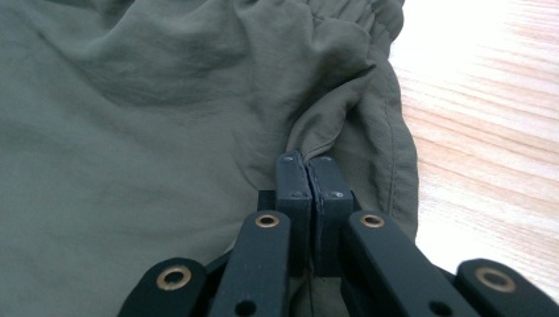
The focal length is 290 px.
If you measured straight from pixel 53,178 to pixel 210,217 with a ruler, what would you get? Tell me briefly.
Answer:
Best guess: 7.0 cm.
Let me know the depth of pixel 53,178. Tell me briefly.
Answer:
Looks like 11.5 cm.
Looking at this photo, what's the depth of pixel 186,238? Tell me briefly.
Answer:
It's roughly 9.6 cm from the lens.
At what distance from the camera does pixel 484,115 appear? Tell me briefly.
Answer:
The camera is 12.3 cm from pixel 484,115.
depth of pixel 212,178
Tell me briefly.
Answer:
The depth is 10.6 cm.
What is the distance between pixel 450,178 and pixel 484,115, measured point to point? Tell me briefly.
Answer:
Estimated: 3.4 cm.
